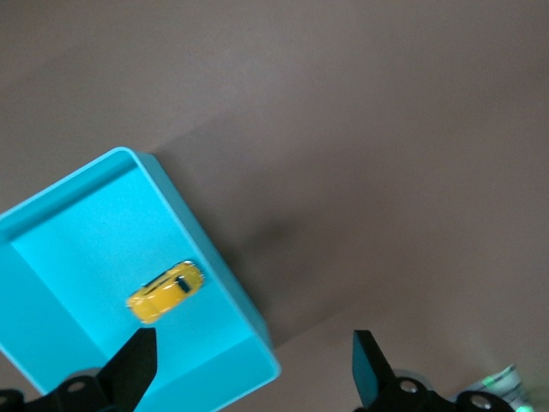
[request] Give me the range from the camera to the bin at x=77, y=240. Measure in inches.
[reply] I'd estimate 16.8 inches.
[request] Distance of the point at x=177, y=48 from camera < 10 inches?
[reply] no
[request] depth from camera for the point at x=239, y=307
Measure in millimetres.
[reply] It's roughly 380 millimetres from the lens.
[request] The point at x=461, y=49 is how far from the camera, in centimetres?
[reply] Around 43.2 centimetres.
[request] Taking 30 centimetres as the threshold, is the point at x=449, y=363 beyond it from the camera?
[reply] yes
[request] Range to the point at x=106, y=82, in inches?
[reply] That's 15.5 inches.
